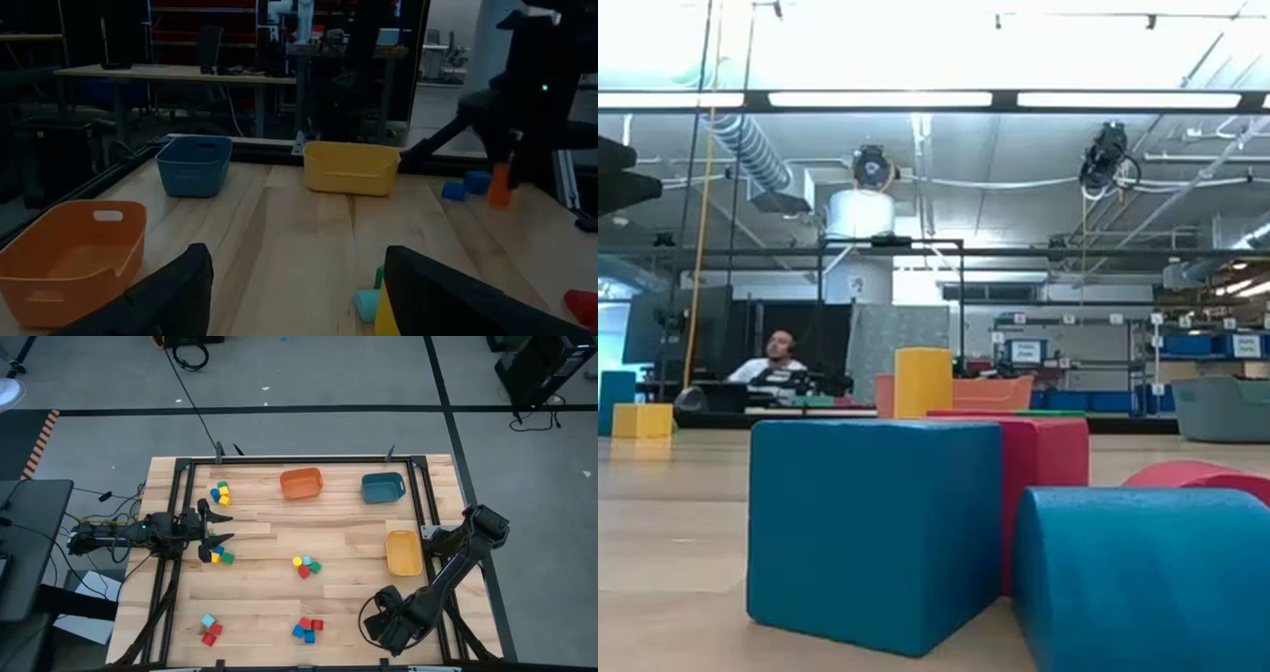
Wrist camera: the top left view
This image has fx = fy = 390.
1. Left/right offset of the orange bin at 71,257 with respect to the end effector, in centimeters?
23 to the left
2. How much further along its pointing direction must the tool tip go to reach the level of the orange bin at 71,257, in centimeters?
28
